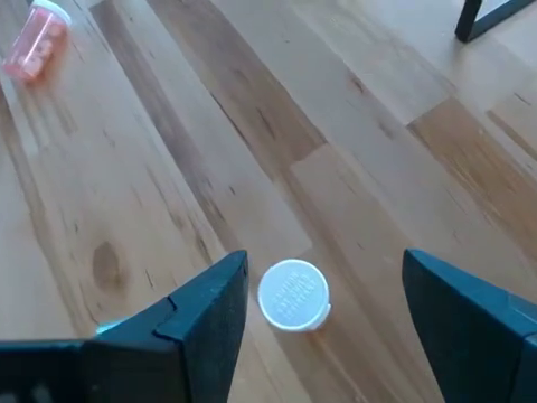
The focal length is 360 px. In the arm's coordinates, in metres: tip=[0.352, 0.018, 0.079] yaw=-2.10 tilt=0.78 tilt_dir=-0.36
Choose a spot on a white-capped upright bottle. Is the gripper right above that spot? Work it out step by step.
White-capped upright bottle: at (292, 296)
Going straight down, the gripper lands at: (345, 305)
Gap right in the picture ≈ -0.017 m
Gap up in the picture ≈ -0.005 m, ignoring height (the point only appears above the landing spot because of the viewpoint)
Picture right, in the arm's axes = (cos(yaw), sin(yaw)) = (cos(-2.10), sin(-2.10)) = (-0.505, -0.863)
Picture up, in the arm's axes = (-sin(yaw), cos(yaw)) = (0.863, -0.505)
Move = gap right · picture right + gap up · picture up = -0.017 · (-0.505, -0.863) + (-0.005) · (0.863, -0.505) = (0.004, 0.017) m
Goal = tip + move = (0.352, 0.018) + (0.004, 0.017) = (0.356, 0.035) m
Distance to move = √(0.004² + 0.017²) = 0.017 m
Lined up (within 0.02 m)? 0.017 < 0.02, so yes
